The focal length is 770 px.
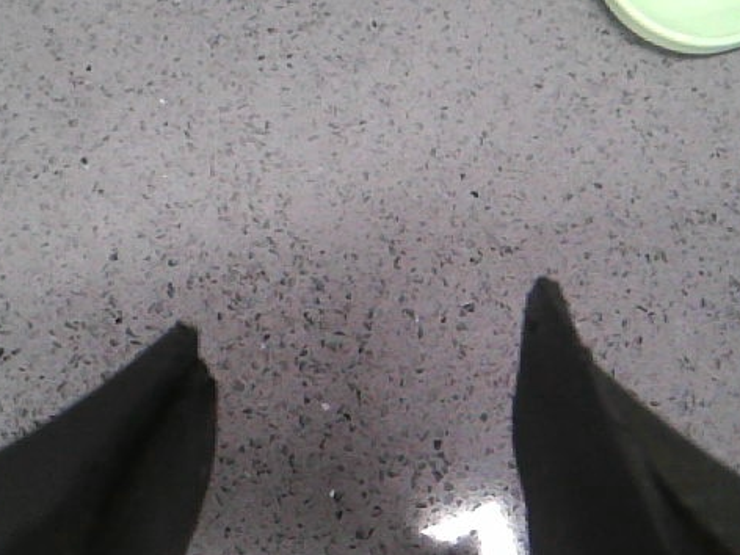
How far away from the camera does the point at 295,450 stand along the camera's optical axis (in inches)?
8.79

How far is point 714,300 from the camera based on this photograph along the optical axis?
9.52 inches

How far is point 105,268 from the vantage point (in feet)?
0.762

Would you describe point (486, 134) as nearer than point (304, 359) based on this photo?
No

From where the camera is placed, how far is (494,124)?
0.252m

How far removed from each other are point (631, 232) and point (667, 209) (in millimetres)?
15

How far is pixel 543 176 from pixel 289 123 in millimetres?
85

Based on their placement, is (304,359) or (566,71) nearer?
(304,359)

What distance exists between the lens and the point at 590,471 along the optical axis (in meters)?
0.094

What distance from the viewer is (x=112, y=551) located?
0.283 feet

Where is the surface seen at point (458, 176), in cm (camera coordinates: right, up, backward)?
(2.9, 3.3, -24.7)

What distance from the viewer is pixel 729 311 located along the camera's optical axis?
0.241m

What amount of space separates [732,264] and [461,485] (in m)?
0.111

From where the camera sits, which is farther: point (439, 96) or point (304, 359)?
point (439, 96)

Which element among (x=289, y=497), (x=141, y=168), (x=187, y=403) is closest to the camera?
(x=187, y=403)

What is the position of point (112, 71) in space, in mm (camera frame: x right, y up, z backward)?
(-84, 67, -248)

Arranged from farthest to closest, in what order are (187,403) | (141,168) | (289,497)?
(141,168)
(289,497)
(187,403)

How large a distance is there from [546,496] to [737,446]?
0.150 meters

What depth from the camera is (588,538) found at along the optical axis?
9.2 centimetres

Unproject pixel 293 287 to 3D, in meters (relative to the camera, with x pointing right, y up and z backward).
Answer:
(-0.023, -0.003, -0.235)

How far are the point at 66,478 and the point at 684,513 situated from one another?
59 millimetres

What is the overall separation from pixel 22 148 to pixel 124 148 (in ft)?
0.101

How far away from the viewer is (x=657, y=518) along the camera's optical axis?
0.078 metres
